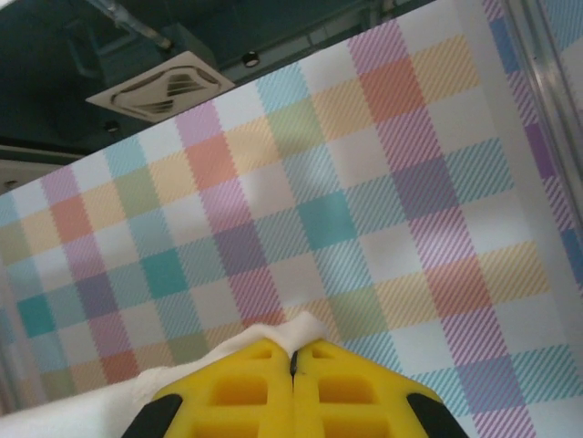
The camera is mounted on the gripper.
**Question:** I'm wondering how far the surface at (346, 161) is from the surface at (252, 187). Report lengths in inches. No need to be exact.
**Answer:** 7

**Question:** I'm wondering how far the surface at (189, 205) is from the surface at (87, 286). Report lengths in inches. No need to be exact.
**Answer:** 12

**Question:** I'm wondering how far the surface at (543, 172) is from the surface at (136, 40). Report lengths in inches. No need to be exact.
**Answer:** 112

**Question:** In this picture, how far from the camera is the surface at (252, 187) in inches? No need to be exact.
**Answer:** 26

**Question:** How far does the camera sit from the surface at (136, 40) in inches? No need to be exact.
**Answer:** 103

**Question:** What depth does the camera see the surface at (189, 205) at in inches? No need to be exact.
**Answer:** 28

